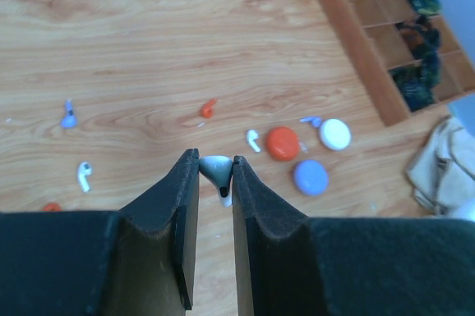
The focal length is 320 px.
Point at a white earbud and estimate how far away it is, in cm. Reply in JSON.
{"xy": [85, 168], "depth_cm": 35.0}
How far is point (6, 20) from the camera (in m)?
0.387
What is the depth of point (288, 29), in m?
0.556
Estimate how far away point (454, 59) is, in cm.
65.3
